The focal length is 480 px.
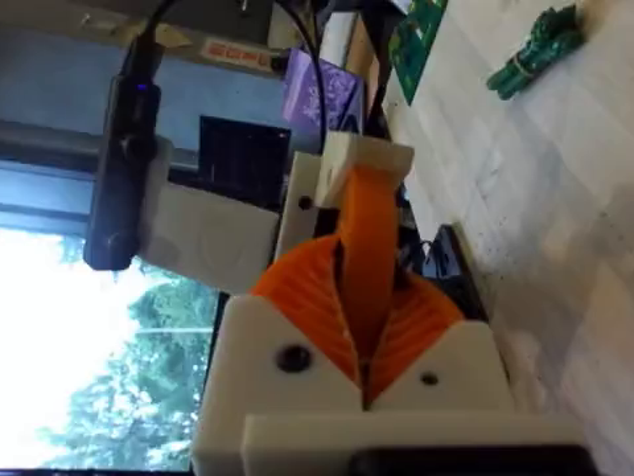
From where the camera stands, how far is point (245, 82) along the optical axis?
321.8 centimetres

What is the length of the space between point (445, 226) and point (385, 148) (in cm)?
32.3

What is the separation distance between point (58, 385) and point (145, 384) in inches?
19.25

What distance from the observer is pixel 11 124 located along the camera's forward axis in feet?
10.663

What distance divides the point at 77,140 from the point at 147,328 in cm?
130.7

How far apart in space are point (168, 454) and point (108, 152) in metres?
3.129

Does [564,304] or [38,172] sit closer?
[564,304]

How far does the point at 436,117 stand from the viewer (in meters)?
0.600

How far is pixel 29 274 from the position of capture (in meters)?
3.303

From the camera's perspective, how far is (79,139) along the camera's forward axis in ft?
10.747

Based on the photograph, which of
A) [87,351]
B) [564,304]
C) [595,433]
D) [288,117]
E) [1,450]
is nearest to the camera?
[595,433]

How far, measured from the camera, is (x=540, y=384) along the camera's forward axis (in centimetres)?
32.7

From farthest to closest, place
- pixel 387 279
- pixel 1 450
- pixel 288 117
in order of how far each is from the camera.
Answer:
pixel 1 450 > pixel 288 117 > pixel 387 279

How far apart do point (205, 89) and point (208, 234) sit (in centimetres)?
313.2

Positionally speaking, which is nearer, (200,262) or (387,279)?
(387,279)

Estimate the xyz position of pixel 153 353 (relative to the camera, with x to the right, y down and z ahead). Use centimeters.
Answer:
(-104.5, 74.6, 322.9)

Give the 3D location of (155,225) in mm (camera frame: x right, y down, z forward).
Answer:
(-108, -9, 336)

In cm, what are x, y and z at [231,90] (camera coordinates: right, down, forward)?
(-55.7, -97.5, 323.6)

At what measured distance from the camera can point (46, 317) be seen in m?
3.211

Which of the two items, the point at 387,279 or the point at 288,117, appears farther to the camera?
the point at 288,117

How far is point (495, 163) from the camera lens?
430 mm

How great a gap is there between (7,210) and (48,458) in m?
1.568

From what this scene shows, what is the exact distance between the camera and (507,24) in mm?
441
